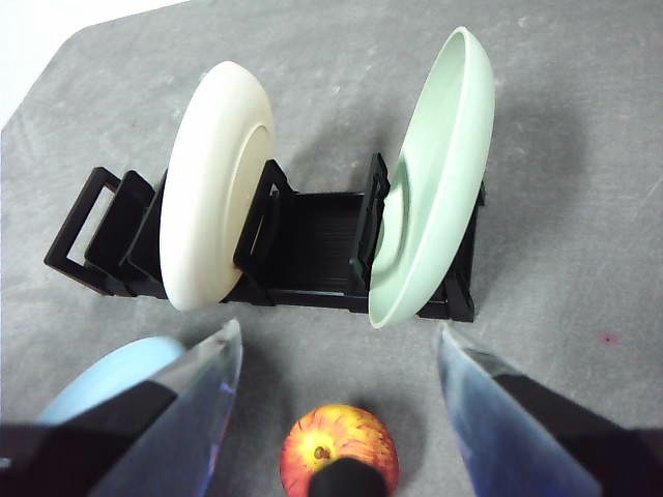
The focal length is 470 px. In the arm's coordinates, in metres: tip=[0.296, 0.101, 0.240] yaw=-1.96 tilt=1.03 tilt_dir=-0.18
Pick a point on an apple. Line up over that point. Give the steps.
Apple: at (340, 444)
Where the gripper would land: (451, 477)
Error right in the image ≈ -0.056 m
Error up in the image ≈ 0.010 m
Image right, in the arm's axes = (cos(yaw), sin(yaw)) = (cos(-1.96), sin(-1.96)) = (-0.379, -0.925)
Image up, in the arm's axes = (-sin(yaw), cos(yaw)) = (0.925, -0.379)
Move = error right × image right + error up × image up = -0.056 × (-0.379, -0.925) + 0.010 × (0.925, -0.379) = (0.030, 0.048) m
Target = tip + move = (0.296, 0.101) + (0.030, 0.048) = (0.326, 0.149) m
Length of the move = √(0.030² + 0.048²) = 0.057 m
Lined up before moving (within 0.02 m)? 0.057 ≥ 0.02, so no
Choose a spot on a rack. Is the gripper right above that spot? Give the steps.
Rack: at (312, 249)
Where the gripper would land: (451, 477)
Error right in the image ≈ -0.102 m
Error up in the image ≈ 0.198 m
Image right, in the arm's axes = (cos(yaw), sin(yaw)) = (cos(-1.96), sin(-1.96)) = (-0.379, -0.925)
Image up, in the arm's axes = (-sin(yaw), cos(yaw)) = (0.925, -0.379)
Move = error right × image right + error up × image up = -0.102 × (-0.379, -0.925) + 0.198 × (0.925, -0.379) = (0.222, 0.019) m
Target = tip + move = (0.296, 0.101) + (0.222, 0.019) = (0.518, 0.120) m
Length of the move = √(0.222² + 0.019²) = 0.223 m
Lined up (within 0.02 m)? 0.223 ≥ 0.02, so no
